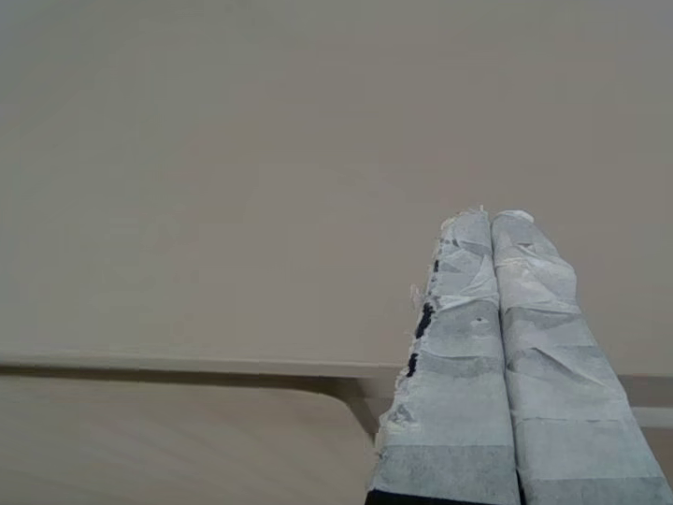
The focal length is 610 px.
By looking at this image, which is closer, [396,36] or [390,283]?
[390,283]

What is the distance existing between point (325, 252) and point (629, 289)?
13.8 centimetres

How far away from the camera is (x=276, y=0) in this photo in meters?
0.380

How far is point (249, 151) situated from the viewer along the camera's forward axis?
32.6 cm

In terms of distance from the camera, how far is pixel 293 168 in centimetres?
31.5

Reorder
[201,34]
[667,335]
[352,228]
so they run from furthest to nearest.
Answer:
[201,34] → [352,228] → [667,335]

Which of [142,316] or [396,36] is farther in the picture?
[396,36]

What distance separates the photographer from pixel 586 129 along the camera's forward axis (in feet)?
0.975

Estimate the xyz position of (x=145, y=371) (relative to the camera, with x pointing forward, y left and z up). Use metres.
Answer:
(0.268, 0.078, -0.050)

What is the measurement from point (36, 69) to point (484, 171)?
26.4 centimetres

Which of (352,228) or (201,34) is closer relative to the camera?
(352,228)

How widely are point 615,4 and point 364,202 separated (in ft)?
0.640

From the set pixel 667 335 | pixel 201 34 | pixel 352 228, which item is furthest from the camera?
pixel 201 34

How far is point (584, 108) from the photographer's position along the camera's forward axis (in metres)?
0.304

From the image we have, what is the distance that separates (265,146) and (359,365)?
0.439ft

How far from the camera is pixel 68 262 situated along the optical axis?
0.306 m

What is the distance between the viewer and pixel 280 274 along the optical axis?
283 millimetres

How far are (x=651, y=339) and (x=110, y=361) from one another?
0.748 ft

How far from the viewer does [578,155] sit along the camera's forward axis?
29.0 cm

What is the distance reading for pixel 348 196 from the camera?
0.986 feet

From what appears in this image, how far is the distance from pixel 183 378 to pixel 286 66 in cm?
18.3

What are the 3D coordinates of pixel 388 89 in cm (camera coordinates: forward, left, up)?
(33.2, -2.9, 8.8)

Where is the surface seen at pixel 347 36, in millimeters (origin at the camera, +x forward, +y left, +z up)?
(357, -7, 124)
